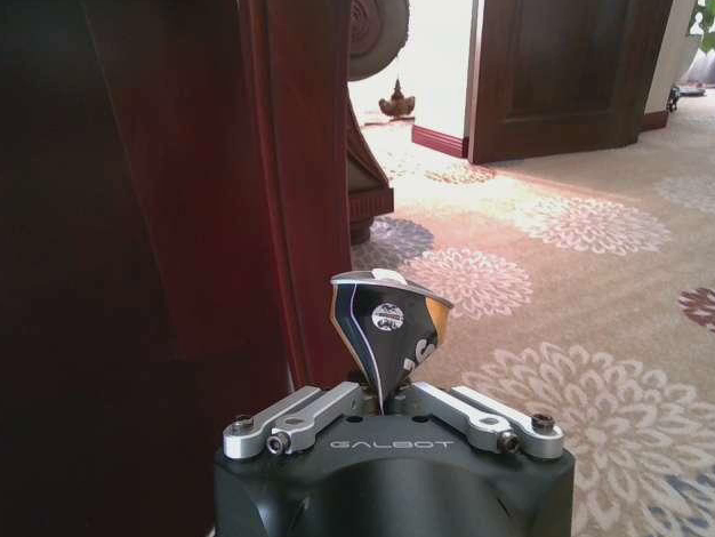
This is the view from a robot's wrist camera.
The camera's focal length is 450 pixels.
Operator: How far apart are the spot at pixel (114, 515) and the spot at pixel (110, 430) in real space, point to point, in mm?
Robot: Roughly 143 millimeters in a straight line.
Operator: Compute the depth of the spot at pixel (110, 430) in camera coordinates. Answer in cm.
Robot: I'd say 62.3 centimeters.
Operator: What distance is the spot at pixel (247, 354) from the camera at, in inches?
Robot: Maybe 29.7 inches.
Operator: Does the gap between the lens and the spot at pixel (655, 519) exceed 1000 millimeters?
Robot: No
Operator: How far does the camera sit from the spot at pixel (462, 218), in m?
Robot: It's about 1.407 meters away.
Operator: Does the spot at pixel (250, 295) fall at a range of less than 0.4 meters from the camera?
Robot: No
